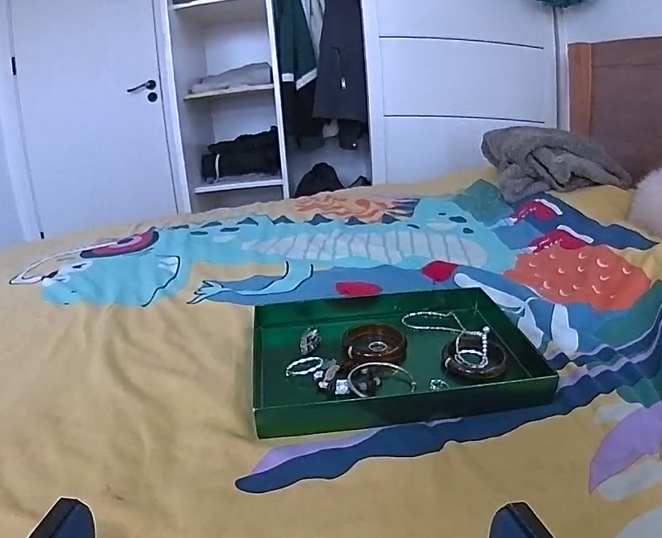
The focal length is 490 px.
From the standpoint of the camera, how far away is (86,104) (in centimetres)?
221.8

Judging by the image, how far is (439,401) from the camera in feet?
1.426

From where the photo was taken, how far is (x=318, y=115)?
177.0cm

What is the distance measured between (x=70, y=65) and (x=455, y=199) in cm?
205.6

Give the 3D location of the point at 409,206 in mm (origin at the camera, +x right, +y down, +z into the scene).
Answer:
(198, -162, 1237)

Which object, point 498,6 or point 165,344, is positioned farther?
point 498,6

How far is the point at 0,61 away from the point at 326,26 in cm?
180.5

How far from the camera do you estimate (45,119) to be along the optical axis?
2231 mm

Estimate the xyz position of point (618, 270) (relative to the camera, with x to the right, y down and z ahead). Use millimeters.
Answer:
(418, -16, 635)

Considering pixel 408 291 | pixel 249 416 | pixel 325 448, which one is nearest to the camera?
pixel 325 448

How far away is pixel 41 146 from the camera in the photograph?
7.476ft

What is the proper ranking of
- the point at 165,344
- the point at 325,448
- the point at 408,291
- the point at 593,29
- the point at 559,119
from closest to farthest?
the point at 325,448
the point at 165,344
the point at 408,291
the point at 593,29
the point at 559,119

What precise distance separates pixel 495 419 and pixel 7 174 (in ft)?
8.994

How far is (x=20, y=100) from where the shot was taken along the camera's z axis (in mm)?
2178

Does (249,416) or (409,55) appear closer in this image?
(249,416)

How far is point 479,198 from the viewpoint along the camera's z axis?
1197 mm

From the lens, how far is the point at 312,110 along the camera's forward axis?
70.47 inches

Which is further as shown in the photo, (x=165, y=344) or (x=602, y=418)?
(x=165, y=344)

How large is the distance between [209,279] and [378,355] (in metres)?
0.386

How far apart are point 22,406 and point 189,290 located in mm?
338

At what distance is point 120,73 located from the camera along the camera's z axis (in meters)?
2.173

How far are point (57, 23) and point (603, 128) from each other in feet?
8.129

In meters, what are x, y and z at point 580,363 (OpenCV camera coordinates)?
(0.284, 0.094, 0.500)
